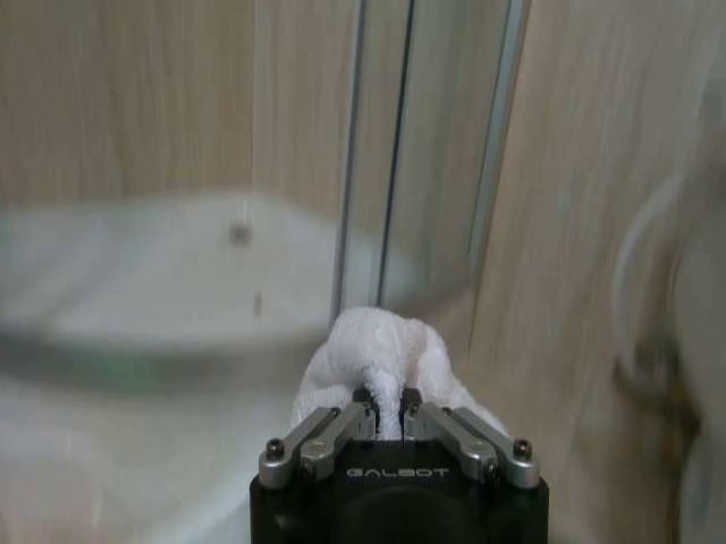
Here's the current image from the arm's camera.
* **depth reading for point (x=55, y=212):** 76.9 centimetres
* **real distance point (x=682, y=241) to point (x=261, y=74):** 95.4 centimetres
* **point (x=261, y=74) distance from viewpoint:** 98.8 centimetres
